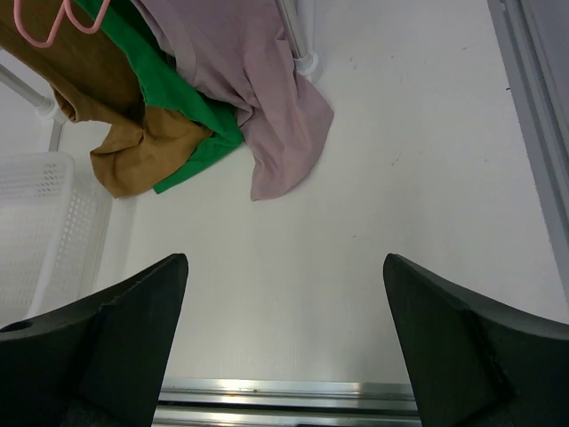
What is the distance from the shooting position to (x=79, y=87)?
0.478 metres

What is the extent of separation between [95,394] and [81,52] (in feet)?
1.683

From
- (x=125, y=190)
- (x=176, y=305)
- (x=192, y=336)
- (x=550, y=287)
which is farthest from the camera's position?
(x=125, y=190)

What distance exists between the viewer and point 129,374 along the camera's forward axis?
96 millimetres

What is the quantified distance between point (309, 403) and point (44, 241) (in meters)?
0.518

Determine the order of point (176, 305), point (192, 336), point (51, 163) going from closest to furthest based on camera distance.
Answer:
point (176, 305), point (192, 336), point (51, 163)

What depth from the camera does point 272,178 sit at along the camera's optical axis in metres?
0.542

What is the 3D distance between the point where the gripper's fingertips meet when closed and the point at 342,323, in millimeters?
336

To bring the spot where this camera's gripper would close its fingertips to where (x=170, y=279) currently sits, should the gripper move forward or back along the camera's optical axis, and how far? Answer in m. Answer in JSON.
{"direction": "back", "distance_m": 0.019}

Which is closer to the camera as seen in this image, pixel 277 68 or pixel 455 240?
pixel 455 240

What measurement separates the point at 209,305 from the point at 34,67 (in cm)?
37.1

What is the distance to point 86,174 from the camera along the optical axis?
63.4 centimetres

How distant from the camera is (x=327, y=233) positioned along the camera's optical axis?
499mm

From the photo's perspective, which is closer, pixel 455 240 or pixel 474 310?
pixel 474 310

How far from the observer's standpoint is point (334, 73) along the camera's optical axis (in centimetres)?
58.8

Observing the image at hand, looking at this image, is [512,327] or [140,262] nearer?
[512,327]

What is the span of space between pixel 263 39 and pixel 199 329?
460mm

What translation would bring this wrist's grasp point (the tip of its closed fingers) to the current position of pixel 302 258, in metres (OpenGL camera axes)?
(0.023, -0.039, -0.345)

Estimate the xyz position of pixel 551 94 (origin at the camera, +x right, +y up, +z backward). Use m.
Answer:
(0.394, 0.183, -0.514)

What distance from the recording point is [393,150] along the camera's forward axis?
0.519 m

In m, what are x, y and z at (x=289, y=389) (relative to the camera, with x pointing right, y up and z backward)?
(0.002, -0.219, -0.442)

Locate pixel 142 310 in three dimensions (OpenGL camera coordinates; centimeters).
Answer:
(-4.4, -2.8, -10.5)

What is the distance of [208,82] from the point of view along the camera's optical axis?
0.467m

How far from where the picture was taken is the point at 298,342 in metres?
0.459

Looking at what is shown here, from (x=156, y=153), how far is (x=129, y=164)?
0.067 m

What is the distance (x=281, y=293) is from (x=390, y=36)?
0.463 meters

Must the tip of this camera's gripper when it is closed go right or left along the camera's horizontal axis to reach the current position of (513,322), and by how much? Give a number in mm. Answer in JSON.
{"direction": "right", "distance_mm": 52}
